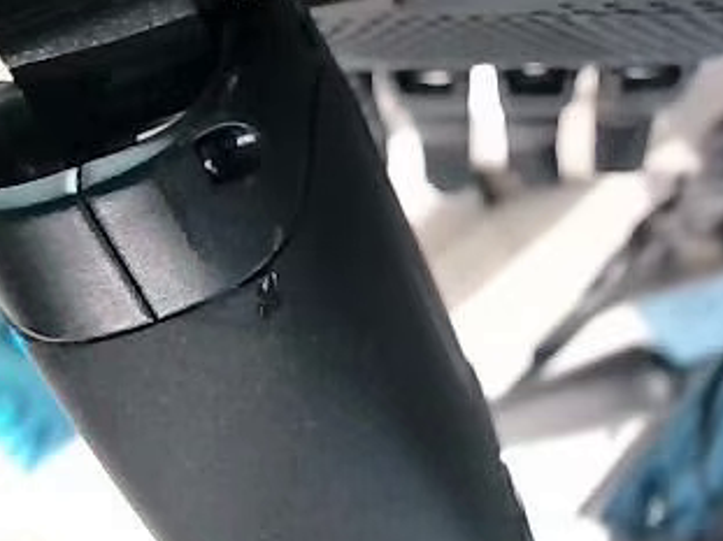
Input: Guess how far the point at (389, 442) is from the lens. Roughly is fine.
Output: 7 cm
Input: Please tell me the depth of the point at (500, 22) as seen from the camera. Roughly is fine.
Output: 8 cm
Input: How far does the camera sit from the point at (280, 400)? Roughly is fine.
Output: 7 cm
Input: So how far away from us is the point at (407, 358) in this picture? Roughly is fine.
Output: 7 cm
